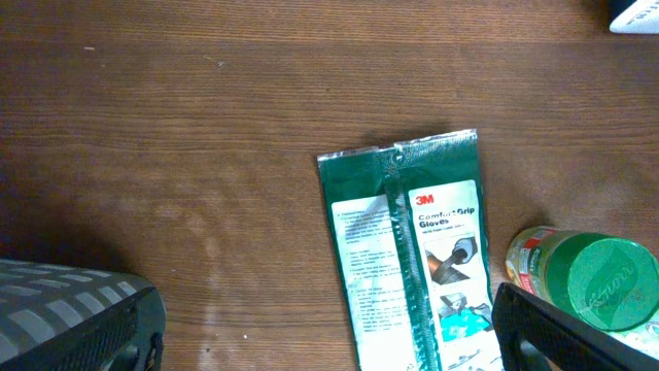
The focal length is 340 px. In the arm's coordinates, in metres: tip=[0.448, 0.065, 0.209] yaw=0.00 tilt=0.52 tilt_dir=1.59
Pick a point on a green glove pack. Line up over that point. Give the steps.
Green glove pack: at (412, 259)
Where the gripper would land: (331, 237)
Offset right in the picture ~ 0.071 m
Offset up in the picture ~ -0.017 m
Picture right, in the arm's axes = (cos(yaw), sin(yaw)) = (cos(0.00), sin(0.00)) = (1.000, 0.000)
Picture up, in the arm's axes = (-sin(yaw), cos(yaw)) = (0.000, 1.000)
Move = offset right * picture right + offset up * picture up = 0.071 * (1.000, 0.000) + (-0.017) * (0.000, 1.000) = (0.071, -0.017) m
New position = tip + move = (0.448, 0.065) + (0.071, -0.017) = (0.519, 0.048) m
Length of the move = sqrt(0.071**2 + (-0.017)**2) = 0.073 m
Lined up before moving (within 0.02 m)? 0.073 >= 0.02, so no
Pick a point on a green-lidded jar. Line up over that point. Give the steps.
Green-lidded jar: at (591, 278)
Where the gripper would land: (331, 237)
Offset right in the picture ~ 0.179 m
Offset up in the picture ~ -0.020 m
Picture right, in the arm's axes = (cos(yaw), sin(yaw)) = (cos(0.00), sin(0.00)) = (1.000, 0.000)
Picture up, in the arm's axes = (-sin(yaw), cos(yaw)) = (0.000, 1.000)
Move = offset right * picture right + offset up * picture up = 0.179 * (1.000, 0.000) + (-0.020) * (0.000, 1.000) = (0.179, -0.020) m
New position = tip + move = (0.448, 0.065) + (0.179, -0.020) = (0.627, 0.045) m
Length of the move = sqrt(0.179**2 + (-0.020)**2) = 0.180 m
Lined up before moving (within 0.02 m)? 0.180 >= 0.02, so no
